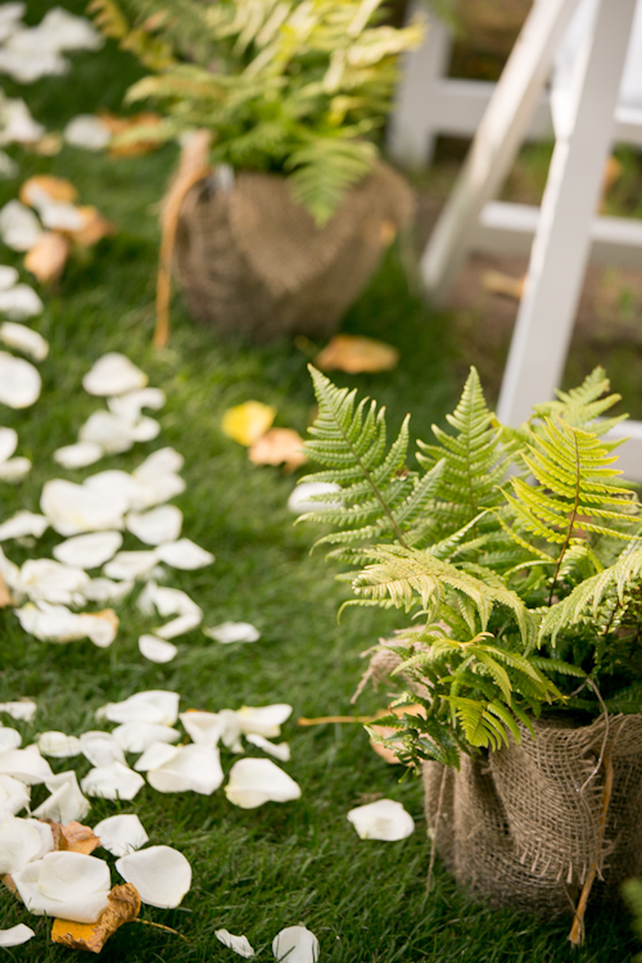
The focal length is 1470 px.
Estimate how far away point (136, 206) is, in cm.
139.1
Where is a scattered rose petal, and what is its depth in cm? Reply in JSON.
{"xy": [66, 886], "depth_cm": 76.0}
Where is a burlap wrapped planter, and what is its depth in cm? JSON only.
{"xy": [283, 253], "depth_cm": 113.3}
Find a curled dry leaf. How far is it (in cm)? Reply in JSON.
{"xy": [104, 923], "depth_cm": 74.6}
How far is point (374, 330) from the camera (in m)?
1.291
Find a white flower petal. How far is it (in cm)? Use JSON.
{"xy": [80, 509], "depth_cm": 101.4}
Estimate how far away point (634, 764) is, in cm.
75.4
